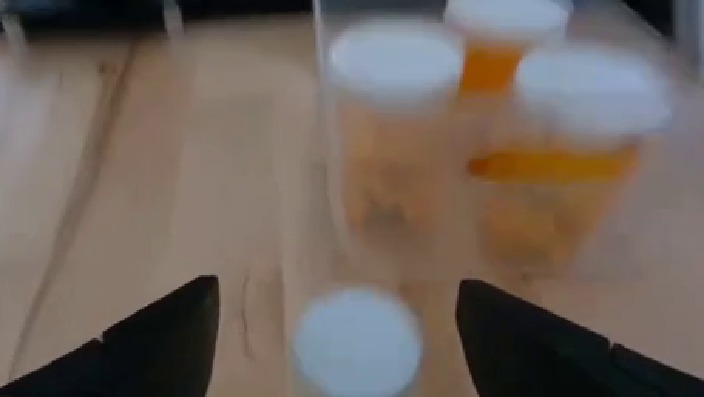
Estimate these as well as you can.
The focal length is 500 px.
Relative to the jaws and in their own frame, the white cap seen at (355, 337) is 1 mm right, 3 mm down and 8 mm back.
